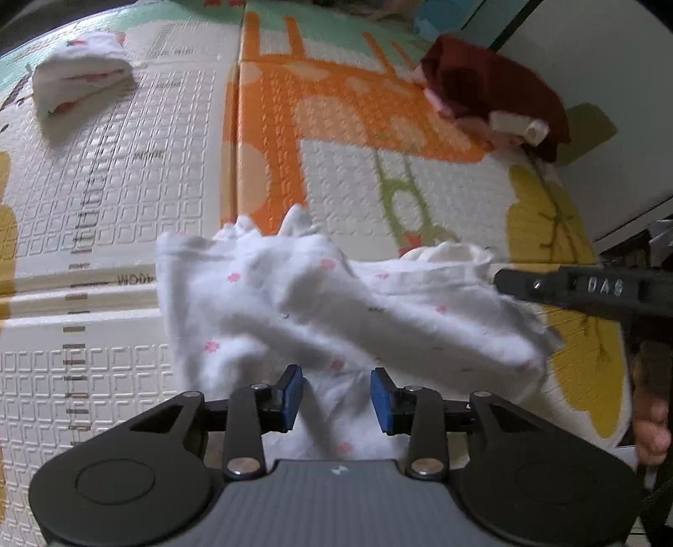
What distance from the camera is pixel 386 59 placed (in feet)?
1.357

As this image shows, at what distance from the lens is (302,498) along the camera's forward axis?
0.049 metres

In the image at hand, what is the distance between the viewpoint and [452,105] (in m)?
0.356

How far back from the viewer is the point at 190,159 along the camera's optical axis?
224 mm

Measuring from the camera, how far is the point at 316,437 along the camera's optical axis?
15.9cm

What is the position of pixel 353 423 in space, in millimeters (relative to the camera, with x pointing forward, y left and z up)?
(166, -9, -70)

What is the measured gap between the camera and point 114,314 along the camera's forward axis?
0.561 feet

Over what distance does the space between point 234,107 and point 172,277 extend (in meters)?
0.199

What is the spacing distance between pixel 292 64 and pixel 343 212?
248 mm

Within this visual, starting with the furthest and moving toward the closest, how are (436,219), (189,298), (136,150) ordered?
(436,219) → (136,150) → (189,298)

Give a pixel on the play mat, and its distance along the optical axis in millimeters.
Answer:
[126,209], 194 millimeters

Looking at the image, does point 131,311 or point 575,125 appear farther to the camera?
point 575,125

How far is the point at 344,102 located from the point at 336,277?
24.9 centimetres

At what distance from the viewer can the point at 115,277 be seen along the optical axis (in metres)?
0.178

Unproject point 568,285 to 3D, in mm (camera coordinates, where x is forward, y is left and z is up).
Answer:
(132, -120, 7)

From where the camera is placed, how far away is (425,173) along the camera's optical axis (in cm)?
31.0

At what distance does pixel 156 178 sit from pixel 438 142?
0.315 meters

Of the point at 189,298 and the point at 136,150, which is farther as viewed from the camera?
the point at 136,150
